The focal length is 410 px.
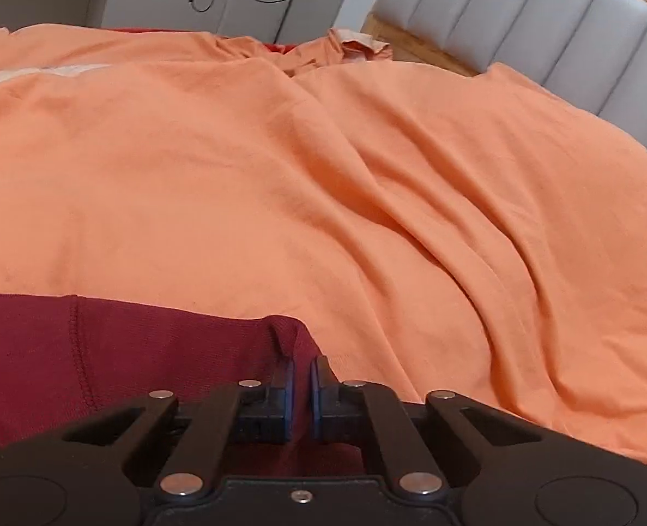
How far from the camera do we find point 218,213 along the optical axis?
24.5cm

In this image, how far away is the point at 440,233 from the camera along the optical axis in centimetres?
27.6

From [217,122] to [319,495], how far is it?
1.028ft

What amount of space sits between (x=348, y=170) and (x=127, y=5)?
1.36 metres

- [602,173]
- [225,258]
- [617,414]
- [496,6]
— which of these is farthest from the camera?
[496,6]

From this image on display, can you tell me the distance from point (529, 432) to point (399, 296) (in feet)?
0.50

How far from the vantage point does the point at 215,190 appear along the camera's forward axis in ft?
0.85

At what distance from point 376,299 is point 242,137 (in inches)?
6.98

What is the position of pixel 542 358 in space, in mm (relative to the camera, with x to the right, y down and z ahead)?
(175, 75, 285)

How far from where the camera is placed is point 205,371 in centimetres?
15.8

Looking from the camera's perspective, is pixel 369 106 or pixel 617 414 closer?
pixel 617 414

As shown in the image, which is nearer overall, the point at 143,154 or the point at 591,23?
the point at 143,154

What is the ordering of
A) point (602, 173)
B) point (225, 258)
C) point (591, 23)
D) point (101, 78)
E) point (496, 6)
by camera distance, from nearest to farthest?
point (225, 258), point (101, 78), point (602, 173), point (591, 23), point (496, 6)

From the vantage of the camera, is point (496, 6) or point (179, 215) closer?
point (179, 215)

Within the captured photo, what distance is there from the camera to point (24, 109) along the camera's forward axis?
250mm

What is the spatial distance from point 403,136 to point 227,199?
0.20 metres

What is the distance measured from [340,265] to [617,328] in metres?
0.30

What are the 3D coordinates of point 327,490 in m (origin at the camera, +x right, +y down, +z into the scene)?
(0.001, 0.038, 0.060)

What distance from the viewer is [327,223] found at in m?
0.26

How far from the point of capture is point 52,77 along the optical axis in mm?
289

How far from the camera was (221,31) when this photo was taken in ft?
4.56

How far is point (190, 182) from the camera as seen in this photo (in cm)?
25.8

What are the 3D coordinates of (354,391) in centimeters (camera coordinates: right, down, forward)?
(0.8, 3.4, 10.4)
